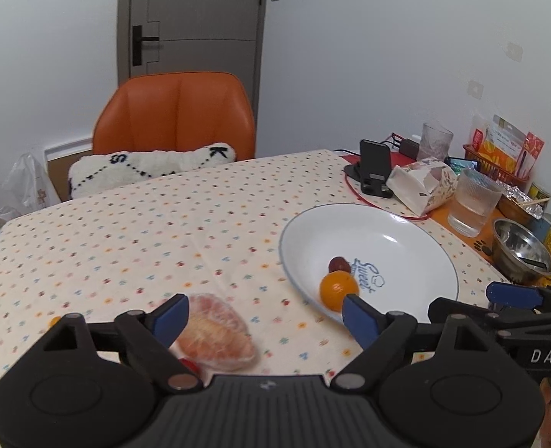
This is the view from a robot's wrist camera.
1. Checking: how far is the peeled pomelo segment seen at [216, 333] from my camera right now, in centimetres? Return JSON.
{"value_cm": 21.8}
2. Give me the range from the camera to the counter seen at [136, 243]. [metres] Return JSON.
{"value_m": 0.335}
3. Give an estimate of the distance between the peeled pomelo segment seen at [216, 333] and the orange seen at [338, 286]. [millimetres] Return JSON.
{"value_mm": 117}
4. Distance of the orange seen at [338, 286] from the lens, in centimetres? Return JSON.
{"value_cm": 25.6}
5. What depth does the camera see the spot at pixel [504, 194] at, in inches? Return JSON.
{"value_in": 19.2}
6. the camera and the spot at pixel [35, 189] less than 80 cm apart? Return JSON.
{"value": false}
